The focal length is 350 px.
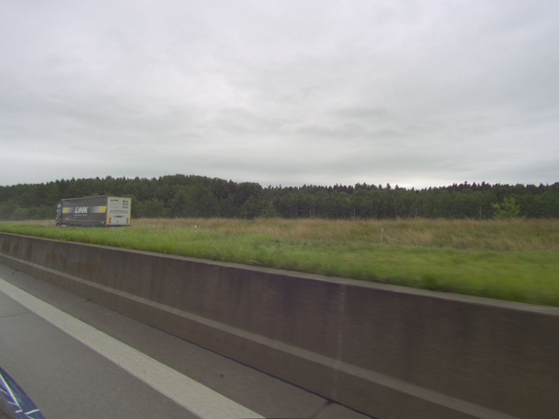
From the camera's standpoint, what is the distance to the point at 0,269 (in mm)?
9658

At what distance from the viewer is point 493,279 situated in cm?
267

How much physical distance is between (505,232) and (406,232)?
21.7 feet

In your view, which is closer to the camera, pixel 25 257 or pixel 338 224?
pixel 25 257

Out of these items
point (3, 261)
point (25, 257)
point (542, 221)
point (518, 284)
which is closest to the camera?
point (518, 284)

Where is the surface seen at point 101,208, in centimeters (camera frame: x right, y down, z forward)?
(-1867, -9, 3649)

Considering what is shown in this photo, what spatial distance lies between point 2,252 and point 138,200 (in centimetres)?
2627

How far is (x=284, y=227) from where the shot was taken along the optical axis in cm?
3631

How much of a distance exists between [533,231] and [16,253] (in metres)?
26.8

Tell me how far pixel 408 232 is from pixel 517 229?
7.01m

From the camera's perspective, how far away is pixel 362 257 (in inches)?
190

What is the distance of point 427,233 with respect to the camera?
82.1 ft

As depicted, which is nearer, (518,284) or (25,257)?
(518,284)

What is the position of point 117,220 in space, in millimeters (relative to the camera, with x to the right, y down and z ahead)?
(-15988, 1004, 34337)

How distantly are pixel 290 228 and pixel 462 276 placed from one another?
105 feet

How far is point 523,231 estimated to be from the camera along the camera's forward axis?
2262cm

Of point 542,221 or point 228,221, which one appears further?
point 228,221

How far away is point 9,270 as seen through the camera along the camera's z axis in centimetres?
939

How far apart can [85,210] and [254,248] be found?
39.4 meters

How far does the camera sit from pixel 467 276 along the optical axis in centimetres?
282

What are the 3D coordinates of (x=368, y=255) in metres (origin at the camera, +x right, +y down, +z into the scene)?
(1.24, 0.62, 4.85)

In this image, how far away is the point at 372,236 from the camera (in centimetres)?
2830

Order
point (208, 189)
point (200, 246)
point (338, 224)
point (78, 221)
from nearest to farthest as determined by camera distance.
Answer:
point (200, 246), point (338, 224), point (78, 221), point (208, 189)
